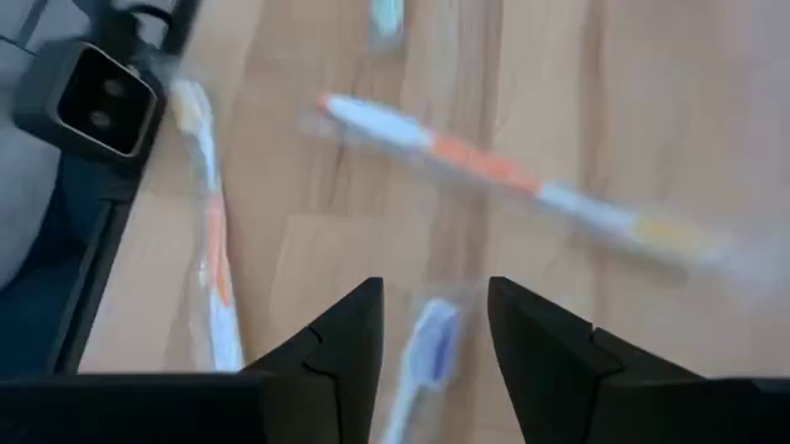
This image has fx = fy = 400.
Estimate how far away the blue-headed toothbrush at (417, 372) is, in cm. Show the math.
Physical span ≈ 2.0 cm
Edges: (400, 368), (449, 380)
Apparent span = √((449 - 400)² + (380 - 368)²) = 50 px
Distance = focal length · physical span / apparent span = 400 · 2.0 / 50 = 16.0 cm
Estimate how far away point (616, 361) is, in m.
0.061
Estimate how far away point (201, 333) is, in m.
0.183
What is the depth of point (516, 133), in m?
0.183
